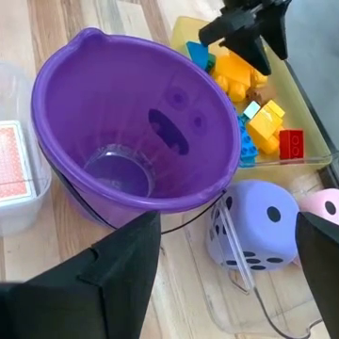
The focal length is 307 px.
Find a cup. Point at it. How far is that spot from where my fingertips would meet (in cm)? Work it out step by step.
Where the fingertips would meet: at (230, 222), depth ~ 10.9 cm
Cup: at (136, 133), depth ~ 35.5 cm
Ahead = object depth - fingertip depth = 35.5 - 10.9 = 24.6 cm
Right of the fingertips ~ -8.5 cm
Down from the fingertips ~ -6.2 cm
Total distance = sqrt(ahead**2 + right**2 + down**2) = sqrt(24.6**2 + (-8.5)**2 + (-6.2)**2) = 26.8 cm
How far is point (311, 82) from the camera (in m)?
2.45
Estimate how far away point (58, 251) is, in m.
0.29
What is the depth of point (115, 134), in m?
0.35
